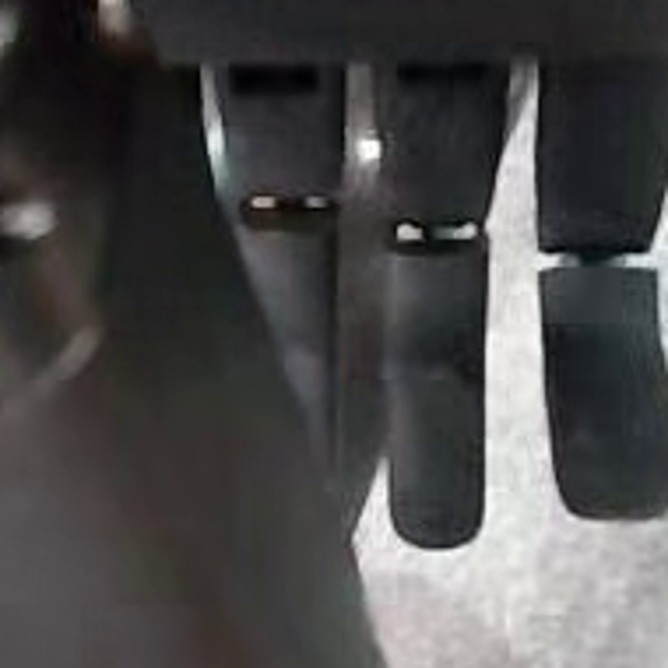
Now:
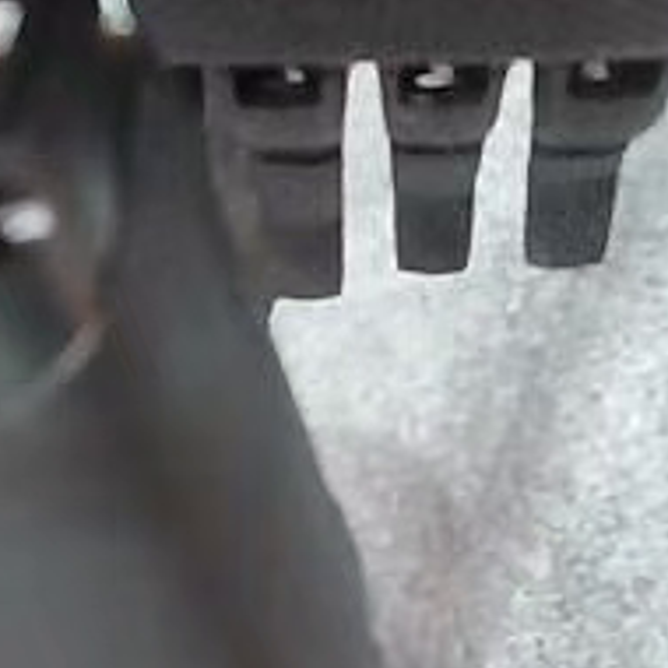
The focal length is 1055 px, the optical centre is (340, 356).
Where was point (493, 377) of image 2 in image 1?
[597, 566]
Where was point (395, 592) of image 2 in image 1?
out of view
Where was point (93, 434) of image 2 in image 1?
on the gripper
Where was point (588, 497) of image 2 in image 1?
out of view
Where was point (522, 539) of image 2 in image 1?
out of view
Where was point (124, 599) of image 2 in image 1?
on the gripper
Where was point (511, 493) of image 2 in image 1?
out of view
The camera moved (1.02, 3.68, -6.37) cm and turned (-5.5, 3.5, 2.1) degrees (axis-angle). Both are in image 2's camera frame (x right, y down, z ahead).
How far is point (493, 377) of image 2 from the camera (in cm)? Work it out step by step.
Same point in image 1: (597, 566)
Lens distortion: small
Corrected for the turn = (597, 566) rotated by (5.5, -3.5, -2.1) degrees = (532, 452)
Parallax in y = 452 - 377 = 75 px
Pixels from centre = 452 - 356 = 96 px
Depth = (focal length × move down - pixels from centre × move ahead) / parallax = (1055 × 3.68 - 96 × (-6.37)) / 75 = (3882.4 - (-611.52)) / 75 = 4493.92 / 75 = 59.9 cm
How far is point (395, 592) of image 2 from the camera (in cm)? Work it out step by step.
Same point in image 1: out of view, so can't triangulate
Depth by eye ≈ 62.0 cm
